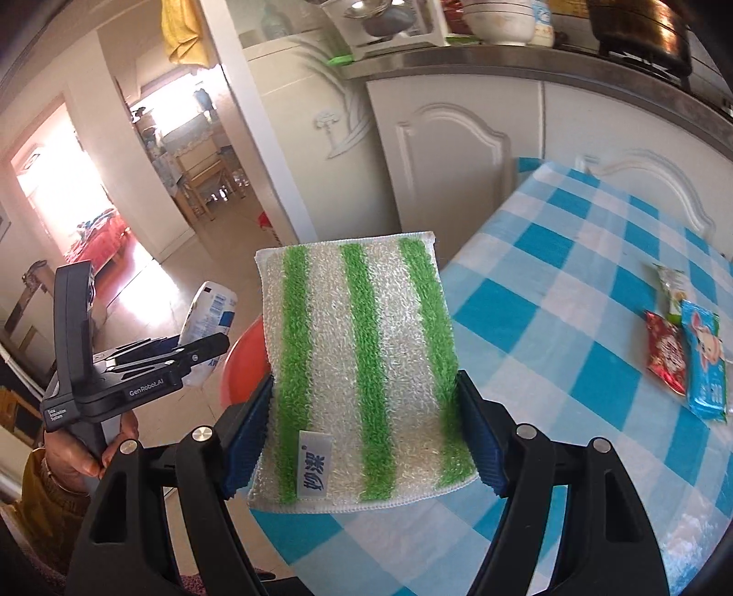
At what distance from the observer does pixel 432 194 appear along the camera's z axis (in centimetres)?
63.6

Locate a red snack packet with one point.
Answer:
[666, 351]

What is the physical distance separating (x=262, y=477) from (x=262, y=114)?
2.011ft

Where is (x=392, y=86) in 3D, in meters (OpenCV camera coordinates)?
(0.052, -0.464, 0.471)

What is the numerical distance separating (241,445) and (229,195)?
293.7cm

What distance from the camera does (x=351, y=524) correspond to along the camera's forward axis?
13.8 cm

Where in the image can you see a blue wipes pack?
(703,367)

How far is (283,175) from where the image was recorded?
0.564 metres

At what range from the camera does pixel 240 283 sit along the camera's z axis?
4.613 feet

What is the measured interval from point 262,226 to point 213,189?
1461 mm

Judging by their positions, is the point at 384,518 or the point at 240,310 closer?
the point at 384,518

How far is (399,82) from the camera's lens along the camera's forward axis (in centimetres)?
45.4

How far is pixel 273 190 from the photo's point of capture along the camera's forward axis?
1.912 ft

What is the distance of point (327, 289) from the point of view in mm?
123

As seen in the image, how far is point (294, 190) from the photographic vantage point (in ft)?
1.979

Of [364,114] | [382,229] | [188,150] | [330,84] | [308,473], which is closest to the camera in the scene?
[308,473]

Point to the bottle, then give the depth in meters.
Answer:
(206, 317), 0.214 meters

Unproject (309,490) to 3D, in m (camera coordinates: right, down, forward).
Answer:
(-0.022, 0.069, 0.086)

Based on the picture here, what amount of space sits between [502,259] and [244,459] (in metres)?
0.259

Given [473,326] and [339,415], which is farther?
[473,326]
